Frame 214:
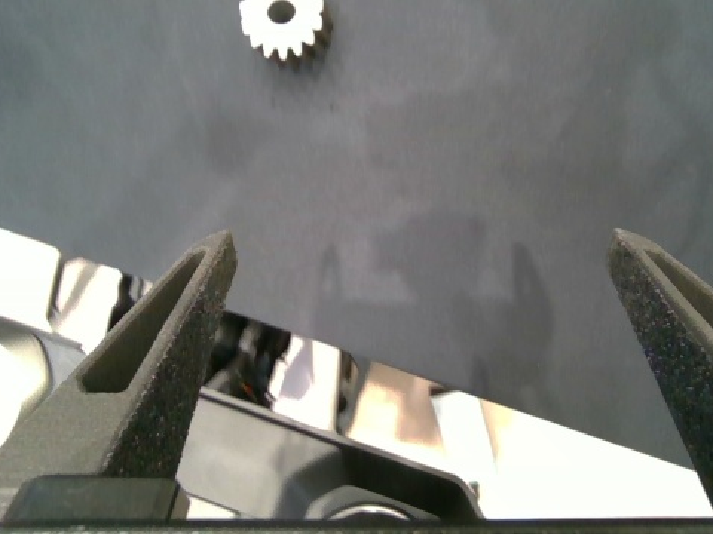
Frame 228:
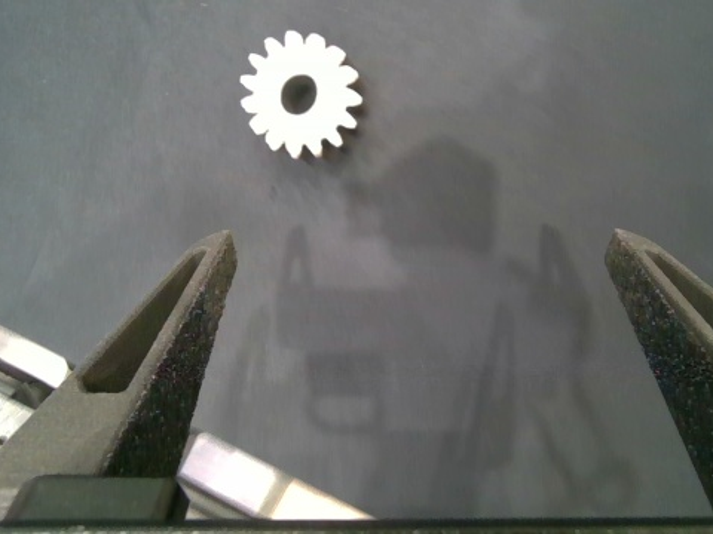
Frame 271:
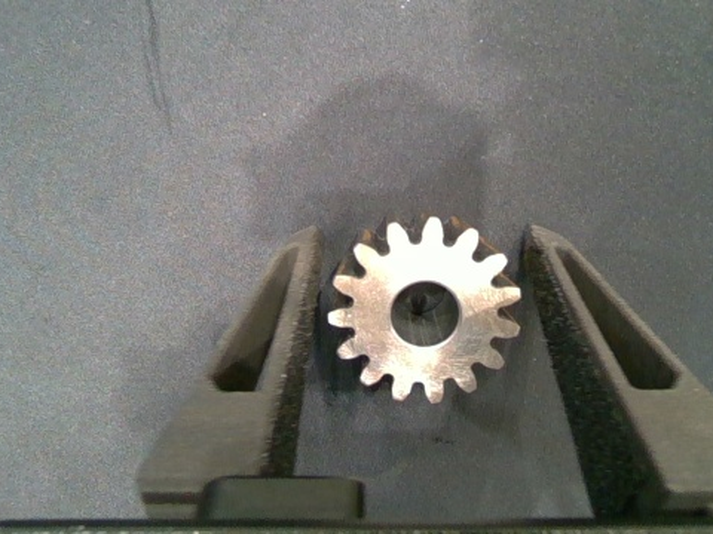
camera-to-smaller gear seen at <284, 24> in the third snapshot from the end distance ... 23.7cm
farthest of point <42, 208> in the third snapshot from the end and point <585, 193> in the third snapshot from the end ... point <42, 208> in the third snapshot from the end
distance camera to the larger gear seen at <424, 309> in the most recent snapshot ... 11.6cm
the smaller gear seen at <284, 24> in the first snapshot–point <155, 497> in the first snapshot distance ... 23.0cm
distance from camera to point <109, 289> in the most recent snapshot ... 13.3cm
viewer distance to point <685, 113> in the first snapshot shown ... 23.7cm
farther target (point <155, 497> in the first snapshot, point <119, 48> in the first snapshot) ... point <119, 48> in the first snapshot
